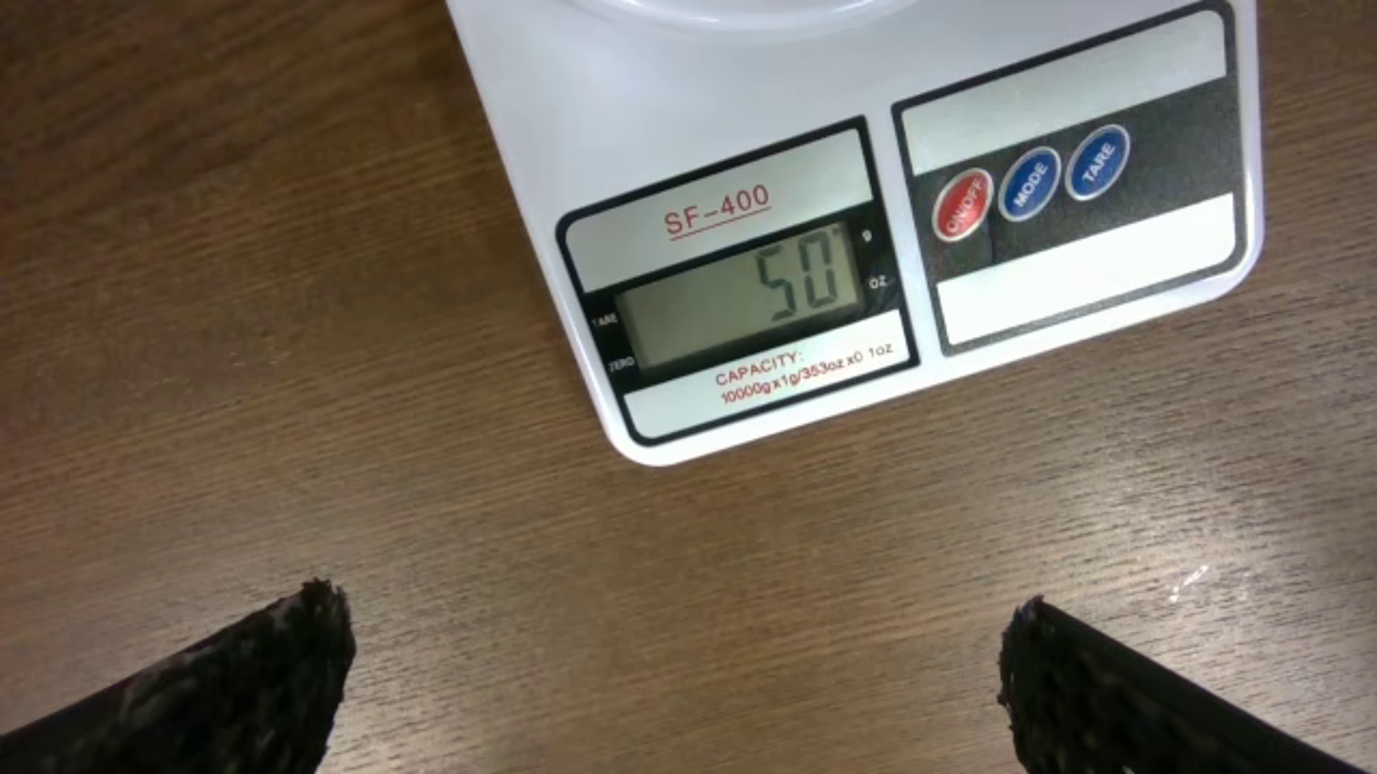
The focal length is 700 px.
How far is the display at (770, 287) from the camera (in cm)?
15.3
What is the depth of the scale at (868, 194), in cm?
15.2
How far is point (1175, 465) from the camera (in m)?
0.179
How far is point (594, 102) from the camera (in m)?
0.141
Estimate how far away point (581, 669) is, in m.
0.194
